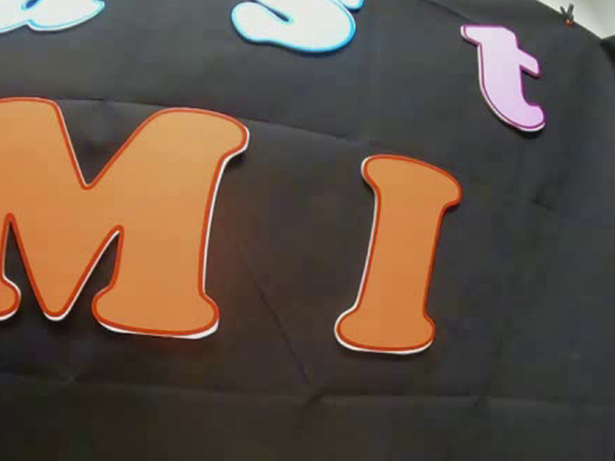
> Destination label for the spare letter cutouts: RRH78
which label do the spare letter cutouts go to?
RRH78
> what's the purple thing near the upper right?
It's a cutout of a lowercase letter t.
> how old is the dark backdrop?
Can't tell from a photo.
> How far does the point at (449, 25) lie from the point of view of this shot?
29.5 in.
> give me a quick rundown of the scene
Colorful cutout letters are stuck on a dark, creased backdrop. A big orange M and I sit in the middle, with a smaller purple t at the upper right. Parts of light blue cutouts are cut off along the top edge.
